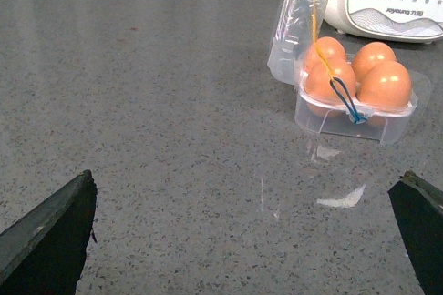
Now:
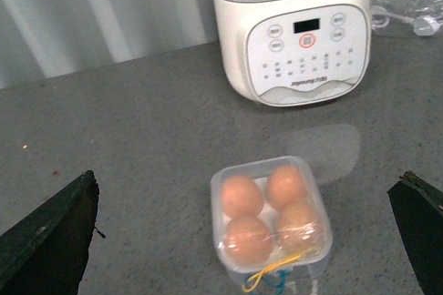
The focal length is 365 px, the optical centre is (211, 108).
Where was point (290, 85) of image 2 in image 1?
[384, 10]
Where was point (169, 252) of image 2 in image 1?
[238, 96]
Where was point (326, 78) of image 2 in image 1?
[422, 14]
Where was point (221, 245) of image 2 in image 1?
[302, 83]
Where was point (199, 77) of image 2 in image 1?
hidden
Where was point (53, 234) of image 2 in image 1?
on the gripper
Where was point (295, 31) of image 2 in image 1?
out of view
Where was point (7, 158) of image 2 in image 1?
[88, 12]
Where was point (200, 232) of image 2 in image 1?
[270, 91]
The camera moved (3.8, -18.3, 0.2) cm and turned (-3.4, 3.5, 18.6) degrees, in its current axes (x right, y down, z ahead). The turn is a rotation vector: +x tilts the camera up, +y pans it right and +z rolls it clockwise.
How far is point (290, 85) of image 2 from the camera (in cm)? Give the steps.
Match in image 1: (384, 10)
Lens distortion: small
Corrected for the turn = (384, 10) rotated by (3.4, -3.5, -18.6) degrees = (318, -57)
Shift in y = -57 - 85 = -142 px
Pixels from centre = -57 - 108 = -165 px
Depth = (focal length * move down - pixels from centre * move ahead) / shift = (365 * (-18.3) - (-165) * 0.2) / (-142) = (-6679.5 - (-33)) / (-142) = -6646.5 / (-142) = 46.8 cm
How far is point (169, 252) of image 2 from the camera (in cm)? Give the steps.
Match in image 1: (238, 96)
Lens distortion: small
Corrected for the turn = (238, 96) rotated by (3.4, -3.5, -18.6) degrees = (207, 70)
Shift in y = 70 - 252 = -182 px
Pixels from centre = 70 - 108 = -38 px
Depth = (focal length * move down - pixels from centre * move ahead) / shift = (365 * (-18.3) - (-38) * 0.2) / (-182) = (-6679.5 - (-7.6)) / (-182) = -6671.9 / (-182) = 36.7 cm
